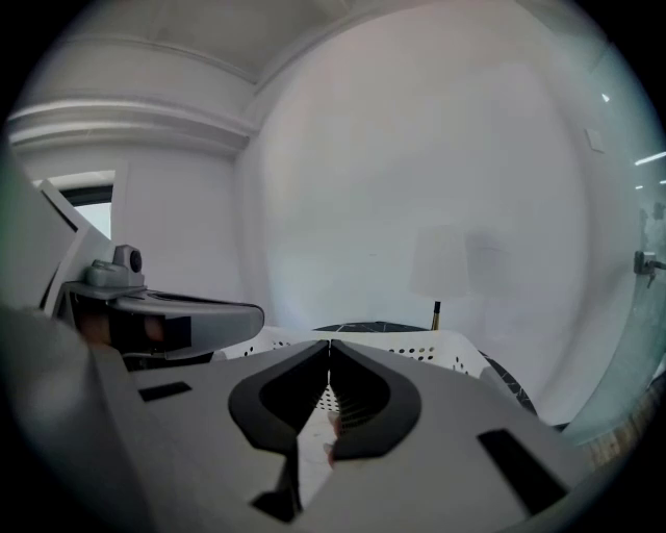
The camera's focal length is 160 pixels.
Query: Would the spot at pixel (315, 271) be farther from the viewpoint than the spot at pixel (375, 236)? Yes or no?
Result: Yes.
Query: Estimate how far from the lens the spot at pixel (410, 348) is. In centimetres, please. Number only.
Result: 22.0
Query: Need depth of the spot at pixel (258, 154) from the camera. In centimetres, please. Number only.
Result: 97.7
Query: Can you tell how far the spot at pixel (441, 192) is from the camera? In centimetres, please. Number only.
Result: 44.6
Query: What is the direct line distance between the spot at pixel (258, 154) and the spot at pixel (441, 192)? In centimetres, please. Number only.
Result: 122.5
Query: depth of the spot at pixel (392, 270)
In centimetres, please. Number only.
Result: 59.3
Query: what depth is the spot at pixel (235, 226) at
In centimetres, please. Number only.
Result: 132.8
Query: Say how far the spot at pixel (315, 271) is from the spot at pixel (410, 348). In centimetres, please. Number only.
Result: 64.8
